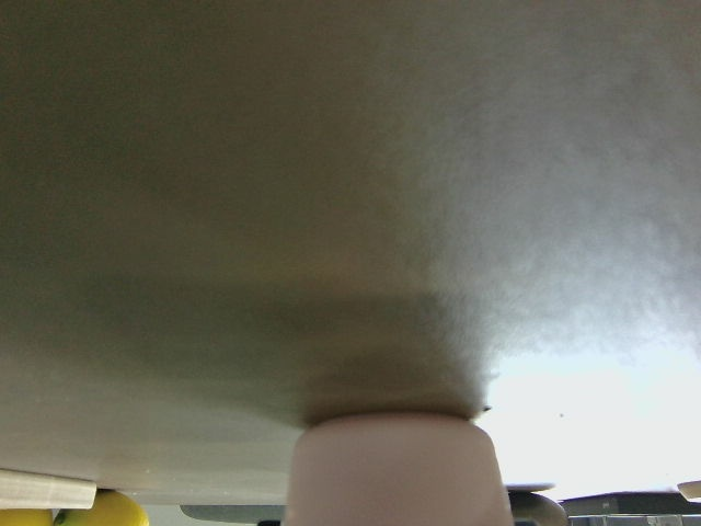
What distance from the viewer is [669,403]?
0.12 metres

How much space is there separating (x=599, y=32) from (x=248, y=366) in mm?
78

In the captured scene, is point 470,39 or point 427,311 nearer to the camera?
point 470,39

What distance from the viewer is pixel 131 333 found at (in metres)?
0.08

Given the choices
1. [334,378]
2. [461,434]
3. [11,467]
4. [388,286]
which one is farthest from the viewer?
[11,467]

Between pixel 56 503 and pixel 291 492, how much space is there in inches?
10.19

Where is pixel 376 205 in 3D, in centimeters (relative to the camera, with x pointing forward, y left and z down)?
(4.5, -0.2, -0.5)

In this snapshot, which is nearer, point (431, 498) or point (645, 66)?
point (645, 66)

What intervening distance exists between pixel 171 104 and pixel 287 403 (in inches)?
3.84

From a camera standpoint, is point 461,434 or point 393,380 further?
point 461,434

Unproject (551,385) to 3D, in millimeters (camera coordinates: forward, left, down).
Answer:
(106, -42, 26)

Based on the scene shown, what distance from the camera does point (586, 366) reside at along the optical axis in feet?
0.30

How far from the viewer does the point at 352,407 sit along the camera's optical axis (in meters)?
0.12

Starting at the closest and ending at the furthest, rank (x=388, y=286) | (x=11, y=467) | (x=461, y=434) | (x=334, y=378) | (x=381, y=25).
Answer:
(x=381, y=25), (x=388, y=286), (x=334, y=378), (x=461, y=434), (x=11, y=467)

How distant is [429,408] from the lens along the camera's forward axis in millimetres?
125

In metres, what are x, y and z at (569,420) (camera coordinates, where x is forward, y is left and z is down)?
(0.143, -0.061, 0.045)

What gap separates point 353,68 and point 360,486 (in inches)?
4.03

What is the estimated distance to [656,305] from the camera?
0.218ft

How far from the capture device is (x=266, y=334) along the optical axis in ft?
0.25

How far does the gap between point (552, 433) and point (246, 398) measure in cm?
10.3

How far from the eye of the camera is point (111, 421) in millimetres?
141

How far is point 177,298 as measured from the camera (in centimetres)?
6.4
